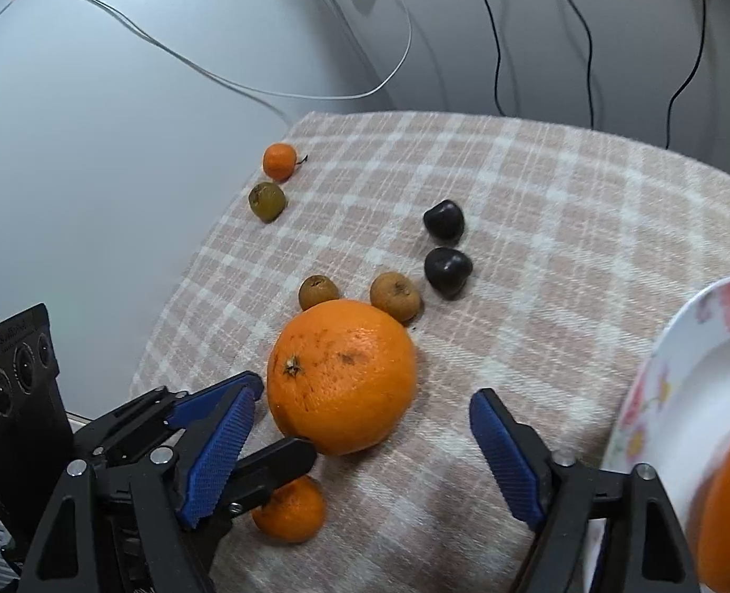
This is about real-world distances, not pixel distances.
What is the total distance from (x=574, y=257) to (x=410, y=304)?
96 mm

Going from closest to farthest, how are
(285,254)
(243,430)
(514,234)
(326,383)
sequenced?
(243,430) < (326,383) < (514,234) < (285,254)

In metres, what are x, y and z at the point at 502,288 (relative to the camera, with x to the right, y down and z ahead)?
(0.073, -0.004, 0.162)

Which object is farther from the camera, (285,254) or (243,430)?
(285,254)

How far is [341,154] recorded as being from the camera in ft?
0.93

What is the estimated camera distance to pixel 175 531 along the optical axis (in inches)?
1.73

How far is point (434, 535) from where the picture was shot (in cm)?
11.7

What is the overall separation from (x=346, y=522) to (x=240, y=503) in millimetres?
71

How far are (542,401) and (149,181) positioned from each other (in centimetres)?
36.6

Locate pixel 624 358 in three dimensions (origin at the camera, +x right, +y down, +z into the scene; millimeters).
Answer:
(124, 28, 116)

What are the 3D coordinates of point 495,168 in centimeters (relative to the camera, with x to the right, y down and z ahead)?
(8.9, -8.8, 19.7)

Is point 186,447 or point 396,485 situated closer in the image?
point 186,447

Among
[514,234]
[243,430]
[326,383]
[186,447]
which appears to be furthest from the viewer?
[514,234]

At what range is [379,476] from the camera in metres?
0.14

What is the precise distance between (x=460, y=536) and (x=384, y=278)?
0.444 feet

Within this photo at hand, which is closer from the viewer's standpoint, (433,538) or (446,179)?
(433,538)

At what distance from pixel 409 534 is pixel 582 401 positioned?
0.10 m

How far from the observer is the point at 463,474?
128 millimetres

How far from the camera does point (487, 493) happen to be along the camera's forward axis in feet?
0.39

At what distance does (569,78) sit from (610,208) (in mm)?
272

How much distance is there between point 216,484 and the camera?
73mm

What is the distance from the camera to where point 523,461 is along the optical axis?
0.233 ft

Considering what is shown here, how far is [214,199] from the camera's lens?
12.81 inches
